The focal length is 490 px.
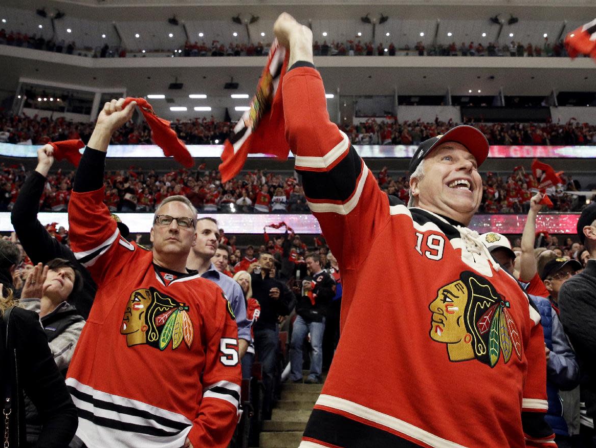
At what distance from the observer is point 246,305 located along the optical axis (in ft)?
15.1

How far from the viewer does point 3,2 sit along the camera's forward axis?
20915 mm

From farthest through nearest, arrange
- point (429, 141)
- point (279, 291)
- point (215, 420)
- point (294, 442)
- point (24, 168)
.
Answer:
1. point (24, 168)
2. point (279, 291)
3. point (294, 442)
4. point (215, 420)
5. point (429, 141)

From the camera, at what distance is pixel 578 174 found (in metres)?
20.7

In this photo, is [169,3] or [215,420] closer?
[215,420]

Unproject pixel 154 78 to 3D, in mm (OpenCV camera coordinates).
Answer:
(-6629, -6712, 22403)

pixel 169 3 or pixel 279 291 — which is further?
pixel 169 3

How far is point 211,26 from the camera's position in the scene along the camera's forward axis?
22.5 meters

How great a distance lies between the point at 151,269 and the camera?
2.15 m

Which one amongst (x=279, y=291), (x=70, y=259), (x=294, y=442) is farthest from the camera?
(x=279, y=291)

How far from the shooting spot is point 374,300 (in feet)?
3.64

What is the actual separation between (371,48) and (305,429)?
22579 mm

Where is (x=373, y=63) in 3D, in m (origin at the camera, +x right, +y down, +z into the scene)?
(3.29, -6.98, 21.14)

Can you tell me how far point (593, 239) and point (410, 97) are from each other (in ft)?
73.0

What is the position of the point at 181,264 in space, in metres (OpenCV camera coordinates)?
(-0.55, 0.19, 2.28)

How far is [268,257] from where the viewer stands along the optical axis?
5.35 metres

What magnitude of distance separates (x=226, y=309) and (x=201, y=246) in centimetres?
98

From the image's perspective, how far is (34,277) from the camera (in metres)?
2.17

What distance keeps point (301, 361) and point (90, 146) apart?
13.6ft

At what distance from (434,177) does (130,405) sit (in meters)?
1.36

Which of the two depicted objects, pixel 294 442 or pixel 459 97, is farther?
pixel 459 97

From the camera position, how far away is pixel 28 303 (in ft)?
6.76

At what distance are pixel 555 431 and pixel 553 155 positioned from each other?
65.8 ft
